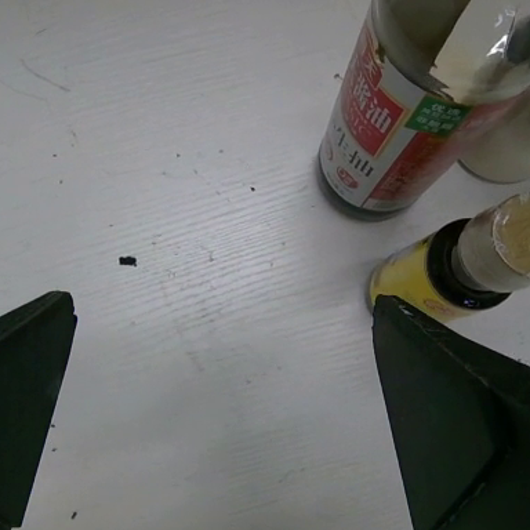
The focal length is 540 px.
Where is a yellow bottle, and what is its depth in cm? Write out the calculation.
Location: (463, 271)
Edges: (455, 220), (491, 307)
Apparent size = sqrt((491 - 455)^2 + (307 - 220)^2) = 94 px
Actual size: about 3.6 cm
Distance = focal length * actual size / apparent size = 540 * 3.6 / 94 = 20.7 cm
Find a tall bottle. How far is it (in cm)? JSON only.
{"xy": [478, 8], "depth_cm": 15.8}
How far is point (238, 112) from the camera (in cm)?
34.0
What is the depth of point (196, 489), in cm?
29.3
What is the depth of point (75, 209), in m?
0.328
